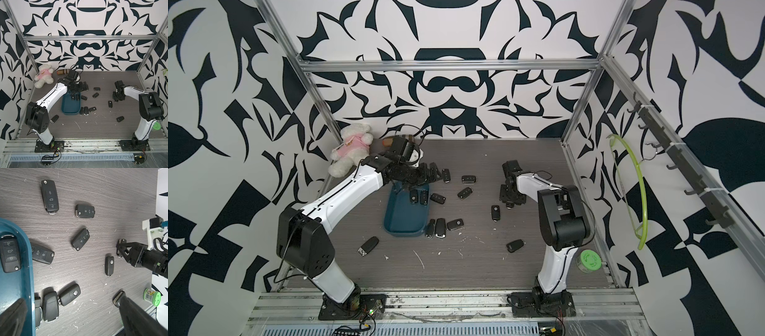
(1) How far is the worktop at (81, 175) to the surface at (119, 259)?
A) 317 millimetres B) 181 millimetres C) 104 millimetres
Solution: A
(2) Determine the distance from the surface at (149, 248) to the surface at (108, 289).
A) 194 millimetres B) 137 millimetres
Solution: A
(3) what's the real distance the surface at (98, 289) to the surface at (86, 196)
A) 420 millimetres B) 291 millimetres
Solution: B
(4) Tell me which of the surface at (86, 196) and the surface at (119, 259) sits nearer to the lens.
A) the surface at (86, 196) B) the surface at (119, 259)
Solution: A
